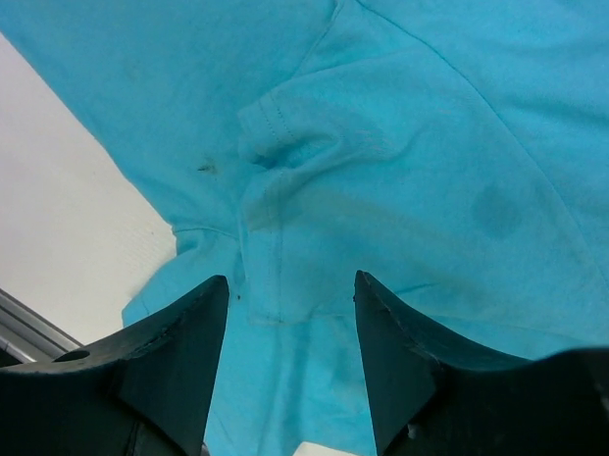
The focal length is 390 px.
Q: need distance the point at <318, 153> to the point at <557, 298>
[a] 2.6 in [b] 5.5 in [c] 1.2 in [d] 11.7 in
A: b
Q: need distance the point at <385, 246> to the point at <517, 90>
[a] 1.9 in [b] 3.7 in
A: b
Q: need distance the point at <198, 200> to the point at <221, 370>
[a] 1.3 in [b] 2.4 in [c] 7.9 in [d] 4.4 in
A: d
Q: Along the viewing direction, how far away is the point at <198, 200>?
[a] 14.9 in [b] 43.7 in [c] 8.7 in [d] 25.5 in
A: c
Q: delta depth the point at <221, 370> vs the point at <318, 153>?
[a] 3.1 in [b] 2.1 in
A: b
Q: Of the two, the point at <385, 246> and the point at <517, 90>, which is closest to the camera?
[a] the point at <517, 90> [b] the point at <385, 246>
A: a
